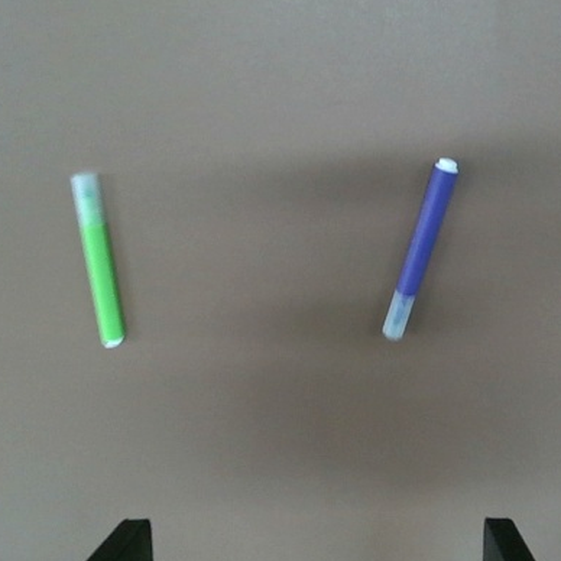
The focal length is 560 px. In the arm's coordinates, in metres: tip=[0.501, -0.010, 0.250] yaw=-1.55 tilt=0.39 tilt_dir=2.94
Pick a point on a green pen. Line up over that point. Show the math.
Green pen: pixel (97, 259)
Going straight down, the gripper lands at: (371, 242)
Offset right in the image ≈ -0.199 m
Offset up in the image ≈ -0.012 m
Image right, in the arm's axes = (cos(yaw), sin(yaw)) = (cos(-1.55), sin(-1.55)) = (0.021, -1.000)
Image up, in the arm's axes = (-sin(yaw), cos(yaw)) = (1.000, 0.021)
Move = offset right · image right + offset up · image up = -0.199 · (0.021, -1.000) + (-0.012) · (1.000, 0.021) = (-0.016, 0.199) m
Target = tip + move = (0.501, -0.010) + (-0.016, 0.199) = (0.485, 0.189) m
Distance to move = √((-0.016)² + 0.199²) = 0.200 m
Lined up before moving (within 0.02 m)? 0.200 ≥ 0.02, so no
